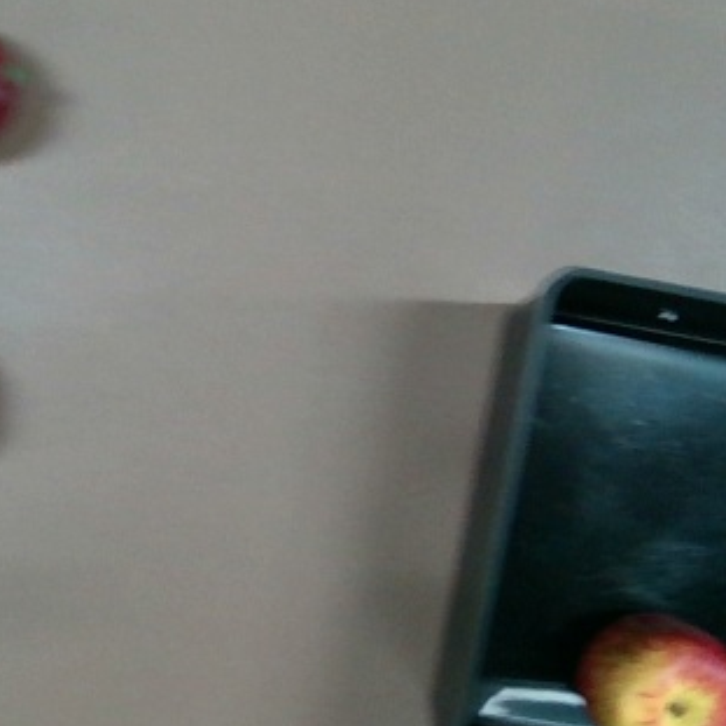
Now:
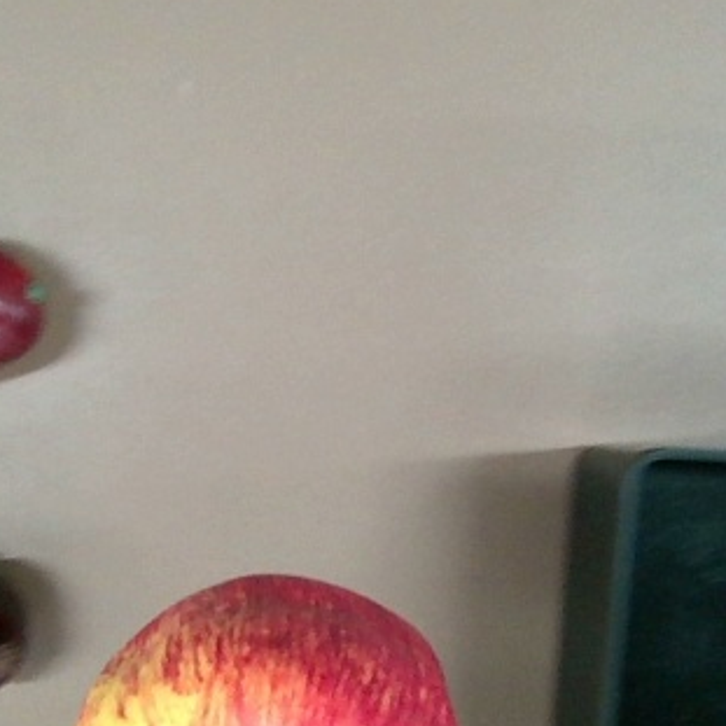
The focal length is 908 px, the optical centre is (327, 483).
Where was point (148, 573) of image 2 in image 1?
[88, 375]
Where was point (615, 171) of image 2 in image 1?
[573, 42]
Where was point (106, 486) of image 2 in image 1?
[57, 285]
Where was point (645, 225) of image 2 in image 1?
[595, 98]
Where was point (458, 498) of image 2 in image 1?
[391, 338]
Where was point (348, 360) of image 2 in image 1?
[303, 191]
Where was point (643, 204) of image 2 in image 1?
[595, 77]
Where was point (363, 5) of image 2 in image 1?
out of view
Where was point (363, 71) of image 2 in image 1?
out of view
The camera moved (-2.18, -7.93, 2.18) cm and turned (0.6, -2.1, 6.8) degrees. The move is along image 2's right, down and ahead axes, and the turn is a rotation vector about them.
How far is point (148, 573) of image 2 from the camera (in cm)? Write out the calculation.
Same point in image 1: (88, 375)
Lens distortion: small
Without the rotation = (88, 375) rotated by (-0.6, 2.1, -6.8) degrees = (113, 412)
Parallax in y = 412 - 573 = -161 px
Pixels from centre = 412 - 483 = -71 px
Depth = (focal length * move down - pixels from centre * move ahead) / parallax = (908 * (-7.93) - (-71) * 2.18) / (-161) = (-7200.44 - (-154.78)) / (-161) = -7045.66 / (-161) = 43.8 cm
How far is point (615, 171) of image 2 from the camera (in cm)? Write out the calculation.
Same point in image 1: (573, 42)
Lens distortion: small
Without the rotation = (573, 42) rotated by (-0.6, 2.1, -6.8) degrees = (554, 21)
Parallax in y = 21 - 171 = -150 px
Pixels from centre = 21 - 483 = -462 px
Depth = (focal length * move down - pixels from centre * move ahead) / parallax = (908 * (-7.93) - (-462) * 2.18) / (-150) = (-7200.44 - (-1007.16)) / (-150) = -6193.28 / (-150) = 41.3 cm
